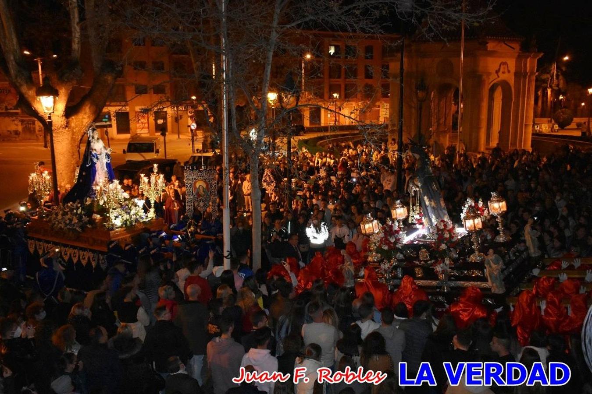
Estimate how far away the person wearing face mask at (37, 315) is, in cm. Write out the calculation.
Edge pixels: (36, 301), (36, 326)
Physical size ≈ 32.9 cm
Size in the image = 326 - 301 = 25 px
Focal length ≈ 570 px
Depth = focal length · physical size / size in the image = 570 · 32.9 / 25 = 750.1 cm
